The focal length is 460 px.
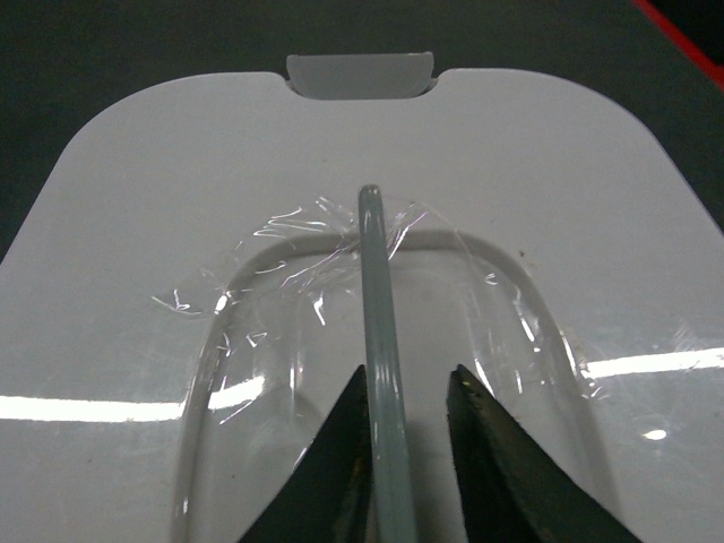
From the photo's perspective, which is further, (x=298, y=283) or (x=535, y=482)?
(x=298, y=283)

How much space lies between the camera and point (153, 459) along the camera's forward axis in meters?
0.102

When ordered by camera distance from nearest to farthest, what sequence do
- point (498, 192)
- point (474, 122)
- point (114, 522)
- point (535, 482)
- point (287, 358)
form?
point (535, 482) → point (114, 522) → point (287, 358) → point (498, 192) → point (474, 122)

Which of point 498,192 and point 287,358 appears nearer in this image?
point 287,358

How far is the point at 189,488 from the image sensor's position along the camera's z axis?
101mm

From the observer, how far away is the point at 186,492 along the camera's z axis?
0.100 meters

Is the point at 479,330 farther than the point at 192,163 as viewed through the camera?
No

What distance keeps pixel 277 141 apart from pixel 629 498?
5.97 inches

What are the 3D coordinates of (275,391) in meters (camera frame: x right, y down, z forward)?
(-0.024, 0.027, 0.114)

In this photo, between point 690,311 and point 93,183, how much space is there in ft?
0.630

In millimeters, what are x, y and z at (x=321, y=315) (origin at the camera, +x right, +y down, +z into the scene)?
(-14, 9, 126)

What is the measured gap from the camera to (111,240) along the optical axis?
0.141m

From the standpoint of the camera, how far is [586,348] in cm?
12.0

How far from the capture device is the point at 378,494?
7.2cm

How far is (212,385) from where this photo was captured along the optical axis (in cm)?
11.4

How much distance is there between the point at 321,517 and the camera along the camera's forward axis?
0.060m

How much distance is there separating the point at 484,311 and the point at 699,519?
0.065m

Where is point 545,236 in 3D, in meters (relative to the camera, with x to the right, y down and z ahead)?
(0.054, -0.014, 0.143)

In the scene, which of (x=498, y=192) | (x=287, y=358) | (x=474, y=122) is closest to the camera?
(x=287, y=358)

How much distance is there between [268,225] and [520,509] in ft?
0.360

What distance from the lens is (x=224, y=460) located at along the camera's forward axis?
10.5 centimetres

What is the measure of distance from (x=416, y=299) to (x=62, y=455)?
0.307 feet
